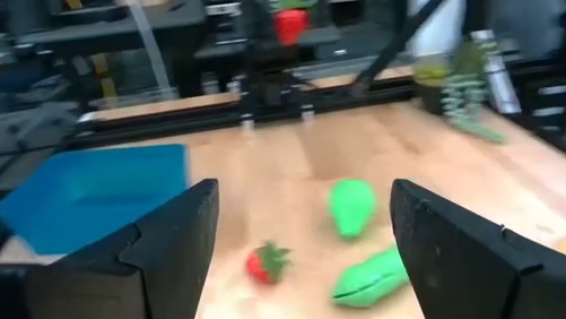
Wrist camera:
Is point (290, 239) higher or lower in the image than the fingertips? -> Lower.
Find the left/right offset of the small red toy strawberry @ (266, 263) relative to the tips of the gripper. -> 1.7 centimetres left.
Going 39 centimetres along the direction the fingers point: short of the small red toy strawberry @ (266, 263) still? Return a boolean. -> False
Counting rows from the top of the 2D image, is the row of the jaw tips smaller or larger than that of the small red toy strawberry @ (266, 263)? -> Smaller.
